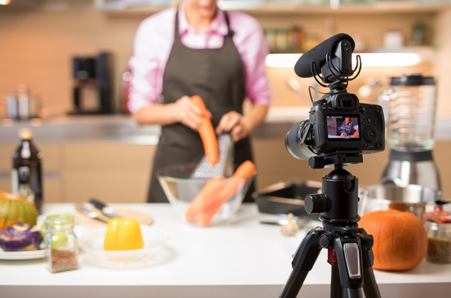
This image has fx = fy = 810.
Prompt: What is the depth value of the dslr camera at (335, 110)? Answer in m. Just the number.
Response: 1.64

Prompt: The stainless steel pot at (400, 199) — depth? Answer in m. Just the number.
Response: 2.22

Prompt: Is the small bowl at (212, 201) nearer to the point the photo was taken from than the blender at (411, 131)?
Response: Yep.

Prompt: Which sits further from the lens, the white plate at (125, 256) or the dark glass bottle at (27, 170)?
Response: dark glass bottle

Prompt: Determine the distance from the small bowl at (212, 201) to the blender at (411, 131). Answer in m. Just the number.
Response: 0.80

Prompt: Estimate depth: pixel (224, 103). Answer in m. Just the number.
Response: 3.06

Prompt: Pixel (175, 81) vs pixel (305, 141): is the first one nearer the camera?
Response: Nope.

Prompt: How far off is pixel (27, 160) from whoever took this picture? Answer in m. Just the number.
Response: 2.36

